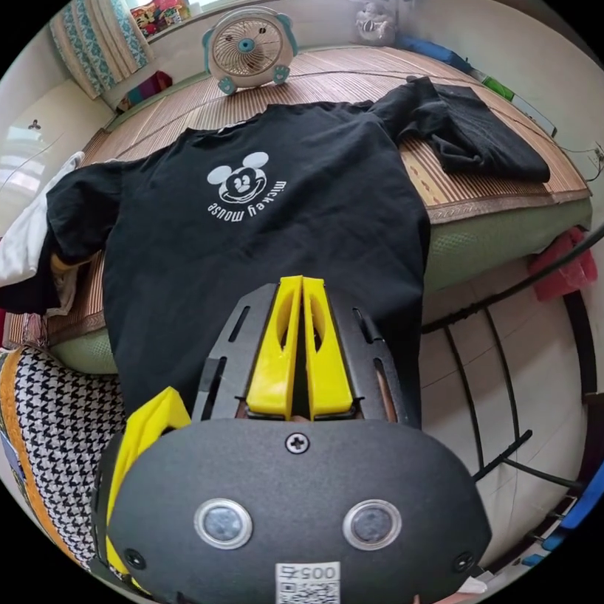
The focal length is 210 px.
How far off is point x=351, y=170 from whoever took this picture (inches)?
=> 12.6 inches.
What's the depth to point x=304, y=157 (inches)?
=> 14.0 inches.
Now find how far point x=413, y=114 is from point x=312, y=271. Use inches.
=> 18.4 inches.
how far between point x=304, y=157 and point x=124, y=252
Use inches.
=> 17.2 inches.
